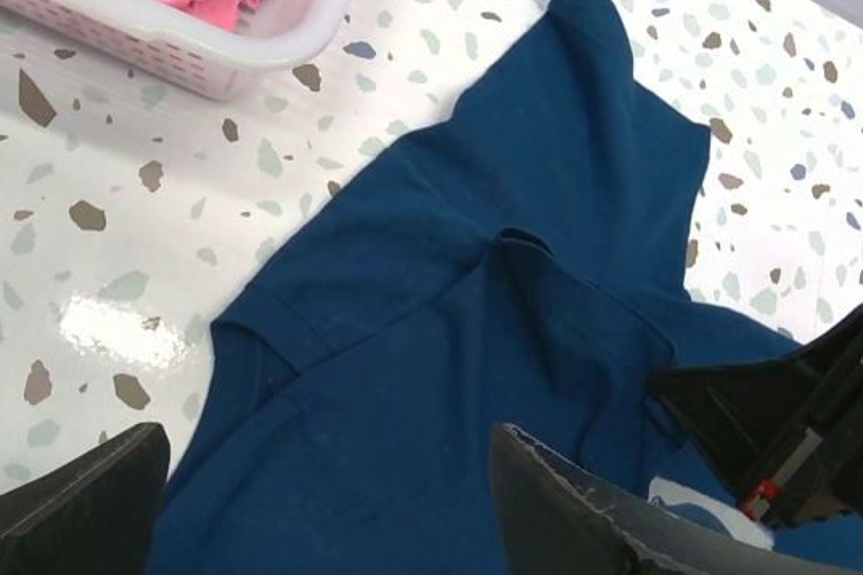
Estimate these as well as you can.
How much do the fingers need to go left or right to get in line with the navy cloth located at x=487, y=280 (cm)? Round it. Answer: right: 8 cm
